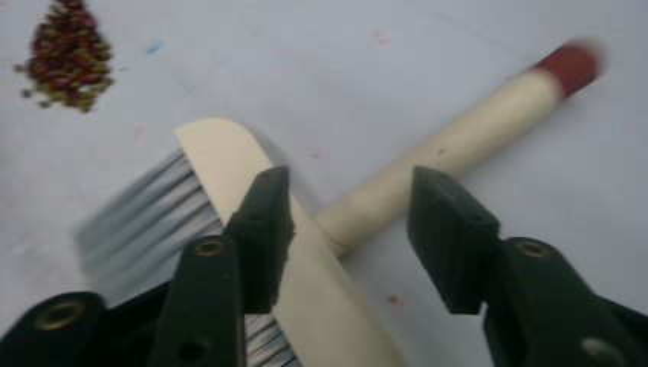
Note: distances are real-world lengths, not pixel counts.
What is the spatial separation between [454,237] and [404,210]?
7.5 cm

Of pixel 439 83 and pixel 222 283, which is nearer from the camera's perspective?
pixel 222 283

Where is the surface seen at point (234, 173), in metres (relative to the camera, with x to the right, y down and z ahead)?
(-0.044, -0.005, 0.163)

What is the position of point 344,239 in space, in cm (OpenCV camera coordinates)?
(0.9, 2.4, 14.5)

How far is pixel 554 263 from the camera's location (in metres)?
0.063

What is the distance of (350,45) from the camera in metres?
0.190

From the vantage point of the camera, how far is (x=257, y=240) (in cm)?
7.2

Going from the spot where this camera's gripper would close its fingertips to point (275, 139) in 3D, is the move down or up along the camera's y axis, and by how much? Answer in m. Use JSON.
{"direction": "up", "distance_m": 0.029}

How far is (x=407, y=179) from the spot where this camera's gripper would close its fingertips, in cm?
4.5

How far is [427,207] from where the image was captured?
0.088 meters

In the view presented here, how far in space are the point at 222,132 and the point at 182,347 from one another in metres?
0.141

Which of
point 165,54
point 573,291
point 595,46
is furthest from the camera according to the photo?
point 165,54

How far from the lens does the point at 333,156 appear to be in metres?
0.166

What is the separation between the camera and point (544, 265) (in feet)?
0.204

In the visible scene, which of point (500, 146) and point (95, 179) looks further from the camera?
point (95, 179)

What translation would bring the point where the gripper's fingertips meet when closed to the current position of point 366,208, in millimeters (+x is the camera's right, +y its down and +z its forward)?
(10, 5, 34)

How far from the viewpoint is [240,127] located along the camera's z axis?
0.571ft

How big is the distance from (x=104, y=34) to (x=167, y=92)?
72 millimetres

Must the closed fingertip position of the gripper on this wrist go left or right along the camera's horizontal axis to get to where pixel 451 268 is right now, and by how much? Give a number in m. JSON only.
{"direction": "right", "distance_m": 0.021}

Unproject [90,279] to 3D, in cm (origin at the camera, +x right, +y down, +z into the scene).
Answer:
(-11.0, 4.5, 15.6)

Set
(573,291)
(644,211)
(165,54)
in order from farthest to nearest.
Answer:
(165,54) > (644,211) > (573,291)

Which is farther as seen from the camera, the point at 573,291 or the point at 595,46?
the point at 595,46

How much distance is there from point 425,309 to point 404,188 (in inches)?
2.01

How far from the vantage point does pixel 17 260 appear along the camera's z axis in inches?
6.43

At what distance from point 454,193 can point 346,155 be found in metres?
0.087

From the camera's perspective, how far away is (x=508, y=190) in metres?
0.151

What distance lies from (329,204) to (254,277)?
0.279 feet
